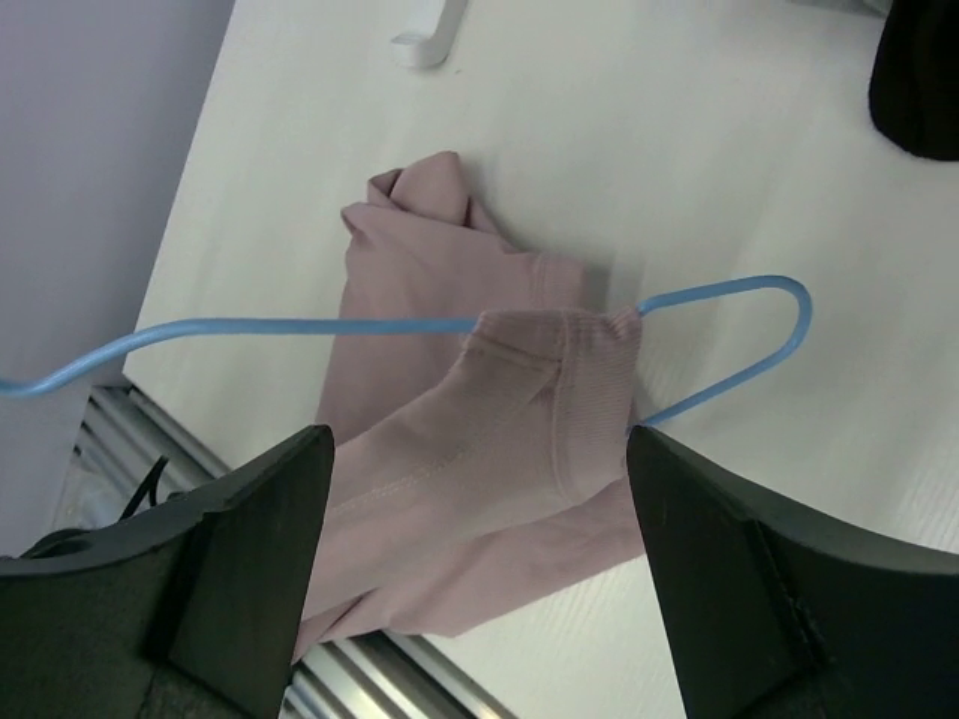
<question>What's the approach distance from the fingertips to the pink garment near column 481, row 498?</question>
<answer>1.6 in.</answer>
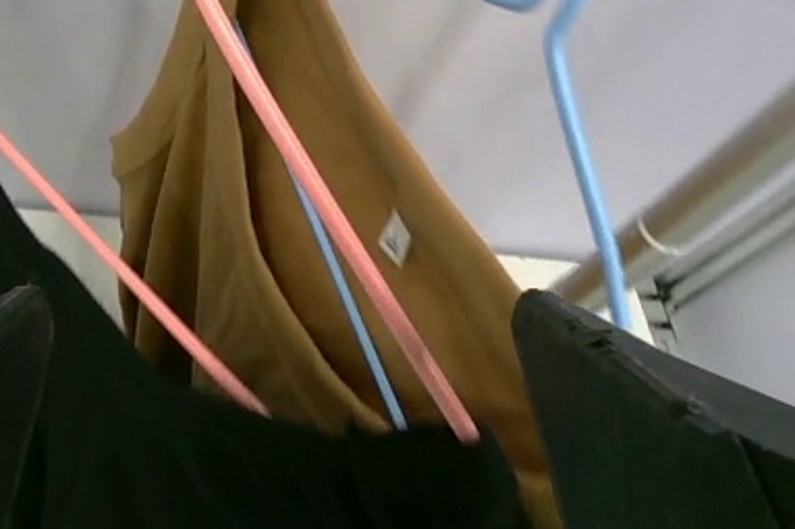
<question>What's the approach distance from the fingertips to the small white tag?</question>
<answer>3.2 in.</answer>
